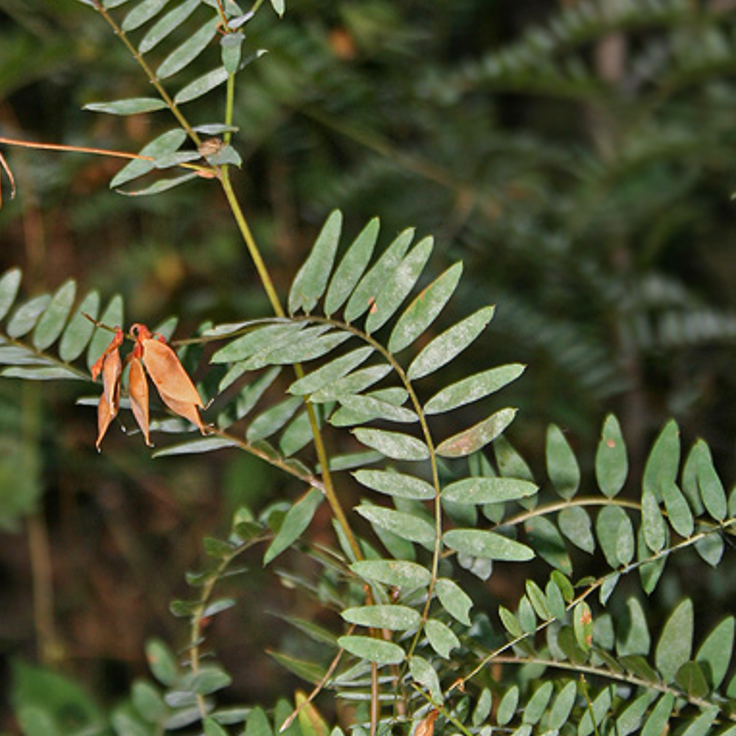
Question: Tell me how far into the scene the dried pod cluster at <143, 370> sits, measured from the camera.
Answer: ~39.2 cm.

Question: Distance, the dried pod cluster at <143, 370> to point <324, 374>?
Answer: ~4.0 cm.

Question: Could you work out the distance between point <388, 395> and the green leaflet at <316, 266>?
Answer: ~3.4 cm.

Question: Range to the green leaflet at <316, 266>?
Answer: ~41.3 cm.

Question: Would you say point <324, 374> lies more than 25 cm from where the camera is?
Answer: Yes.

